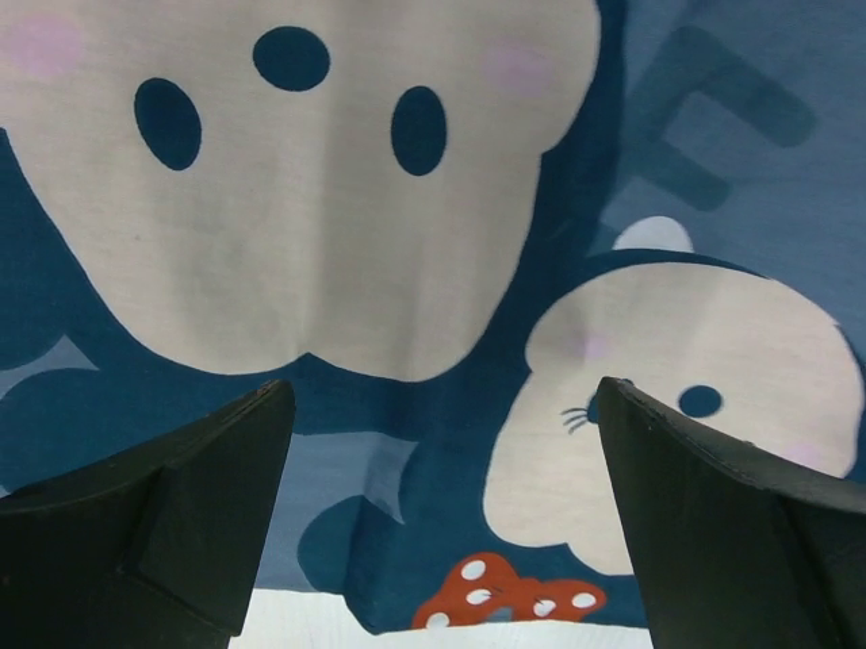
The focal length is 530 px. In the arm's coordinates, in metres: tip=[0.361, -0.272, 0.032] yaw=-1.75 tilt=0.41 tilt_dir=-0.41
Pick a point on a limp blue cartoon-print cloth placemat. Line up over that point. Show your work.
Limp blue cartoon-print cloth placemat: pixel (440, 215)
Going straight down, the gripper lands at: (439, 366)
Error right in the image ≈ 0.001 m
Error up in the image ≈ 0.048 m
Image right, in the arm's axes = (cos(yaw), sin(yaw)) = (cos(-1.75), sin(-1.75)) = (-0.178, -0.984)
Image up, in the arm's axes = (-sin(yaw), cos(yaw)) = (0.984, -0.178)
Move = error right × image right + error up × image up = 0.001 × (-0.178, -0.984) + 0.048 × (0.984, -0.178) = (0.047, -0.010) m
New position = tip + move = (0.361, -0.272) + (0.047, -0.010) = (0.408, -0.282) m
Length of the move = √(0.047² + (-0.010)²) = 0.048 m
Already lined up (within 0.02 m)? 0.048 ≥ 0.02, so no
